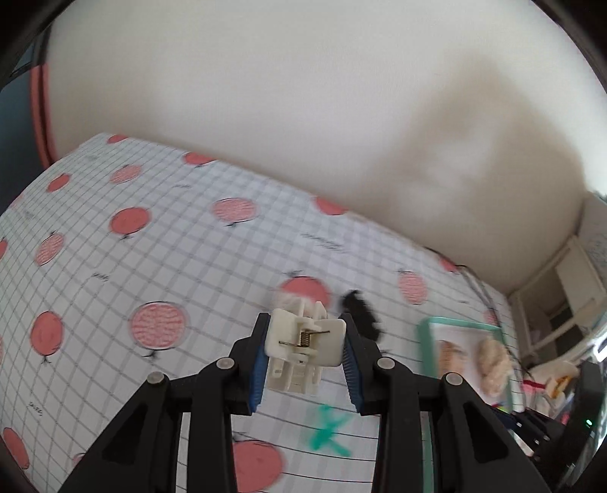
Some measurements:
The camera sees point (338, 315) at a depth of twelve inches.
In the comparison between point (332, 456) and point (463, 225), the closer to the camera is point (332, 456).
Point (387, 287) lies at roughly fourteen inches from the camera.
The estimated depth of point (411, 343) from the camera is twelve inches.
The distance between the lens and point (334, 128) is sixteen inches.
The vector from point (334, 128) to point (463, 225) has a length of fourteen inches.
Measured in 3D, the distance from point (338, 315) to point (387, 287) is four inches.
